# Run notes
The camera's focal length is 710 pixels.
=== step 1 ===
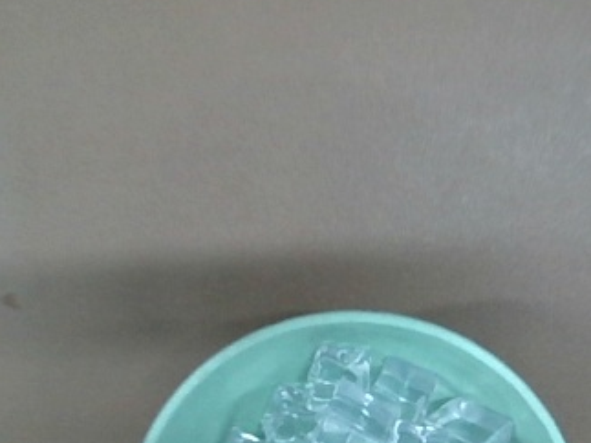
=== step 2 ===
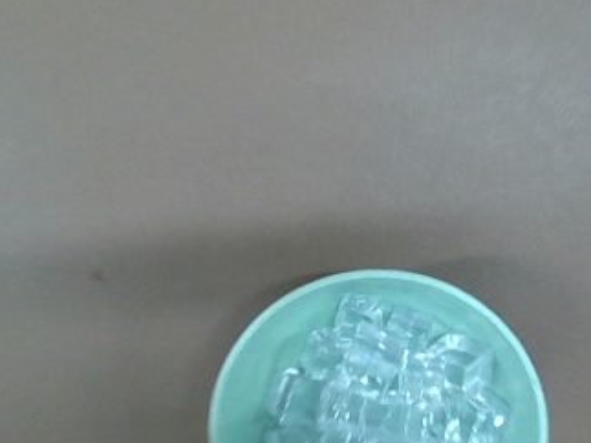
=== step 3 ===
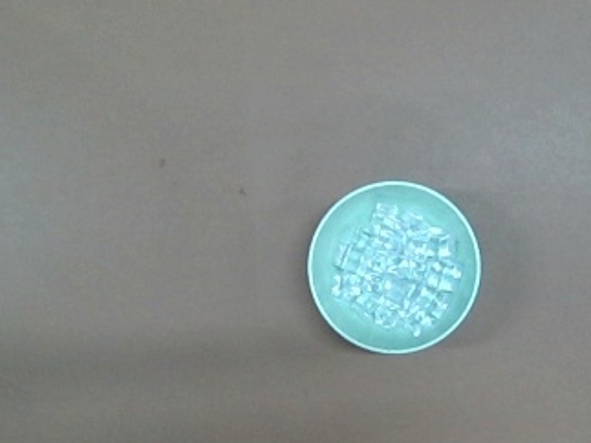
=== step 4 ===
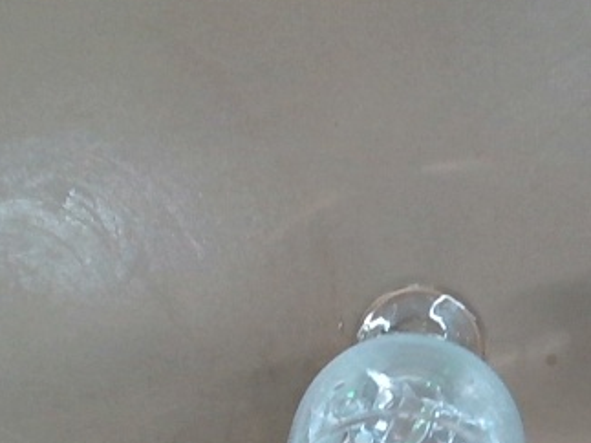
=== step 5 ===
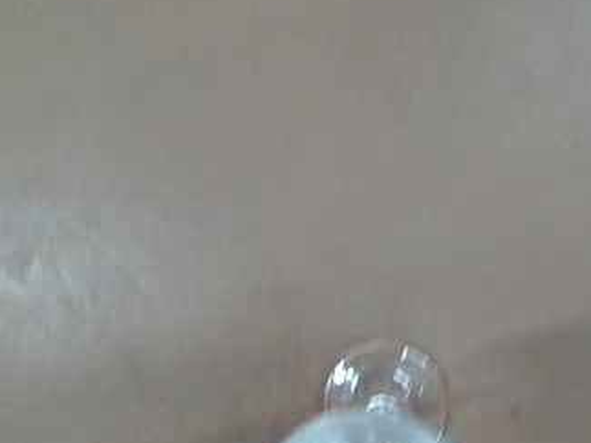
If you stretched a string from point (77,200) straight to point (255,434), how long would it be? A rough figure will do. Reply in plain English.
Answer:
Measured in 3D, the distance from point (77,200) to point (255,434) is 16 cm.
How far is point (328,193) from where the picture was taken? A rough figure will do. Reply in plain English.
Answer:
The estimated depth of point (328,193) from the camera is 37 cm.
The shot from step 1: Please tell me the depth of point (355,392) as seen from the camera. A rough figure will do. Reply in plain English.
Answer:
The estimated depth of point (355,392) from the camera is 22 cm.
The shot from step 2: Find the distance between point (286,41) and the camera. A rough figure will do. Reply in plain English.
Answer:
Point (286,41) has a depth from the camera of 32 cm.
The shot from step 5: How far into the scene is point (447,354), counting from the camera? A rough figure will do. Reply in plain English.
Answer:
From the lens, point (447,354) is about 36 cm away.
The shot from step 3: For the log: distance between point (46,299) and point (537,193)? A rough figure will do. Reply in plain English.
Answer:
The 3D distance between point (46,299) and point (537,193) comes to 43 cm.
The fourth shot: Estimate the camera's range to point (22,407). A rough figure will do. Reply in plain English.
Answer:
The depth of point (22,407) is 41 cm.
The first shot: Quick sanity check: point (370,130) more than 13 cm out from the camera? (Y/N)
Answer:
Y
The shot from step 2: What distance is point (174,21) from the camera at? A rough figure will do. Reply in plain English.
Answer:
The camera sees point (174,21) at a depth of 33 cm.
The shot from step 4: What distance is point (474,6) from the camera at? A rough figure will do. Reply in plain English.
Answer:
The distance between the lens and point (474,6) is 35 cm.
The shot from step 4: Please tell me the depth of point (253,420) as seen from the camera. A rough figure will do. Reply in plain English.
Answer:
The distance between the lens and point (253,420) is 39 cm.
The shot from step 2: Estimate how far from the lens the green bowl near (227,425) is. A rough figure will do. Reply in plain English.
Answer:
From where the picture was taken, the green bowl near (227,425) is about 29 cm away.
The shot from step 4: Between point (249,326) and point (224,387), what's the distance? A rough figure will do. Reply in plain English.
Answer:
Measured point to point, point (249,326) and point (224,387) are 4 cm apart.
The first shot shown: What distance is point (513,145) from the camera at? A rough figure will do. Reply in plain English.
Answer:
From the lens, point (513,145) is about 24 cm away.
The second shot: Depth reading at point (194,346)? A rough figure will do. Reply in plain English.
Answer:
Point (194,346) sits 34 cm from the camera.
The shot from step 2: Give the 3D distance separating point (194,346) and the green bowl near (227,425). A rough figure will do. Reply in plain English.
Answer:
The straight-line distance between point (194,346) and the green bowl near (227,425) is 6 cm.
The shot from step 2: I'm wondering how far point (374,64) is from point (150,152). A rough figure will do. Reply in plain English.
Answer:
Point (374,64) lies at a distance from point (150,152) of about 11 cm.
